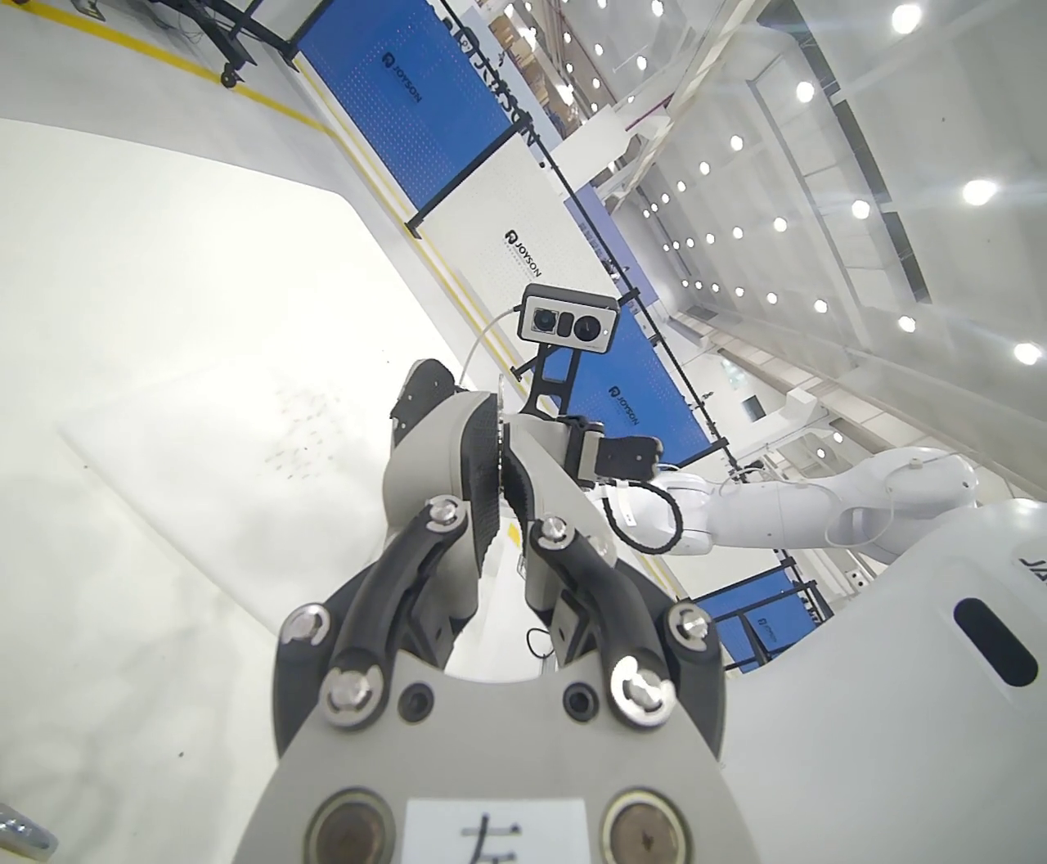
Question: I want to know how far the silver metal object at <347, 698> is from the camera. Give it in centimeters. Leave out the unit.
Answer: 5.7

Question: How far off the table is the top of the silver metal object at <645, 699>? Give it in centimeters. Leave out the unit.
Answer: 25.4

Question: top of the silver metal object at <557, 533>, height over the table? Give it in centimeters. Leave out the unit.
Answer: 24.2

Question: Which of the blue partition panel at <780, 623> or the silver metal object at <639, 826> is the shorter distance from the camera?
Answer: silver metal object

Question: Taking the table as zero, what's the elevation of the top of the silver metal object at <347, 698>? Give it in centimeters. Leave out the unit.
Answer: 21.8

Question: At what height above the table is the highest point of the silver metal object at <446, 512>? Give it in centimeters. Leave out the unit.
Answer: 22.2

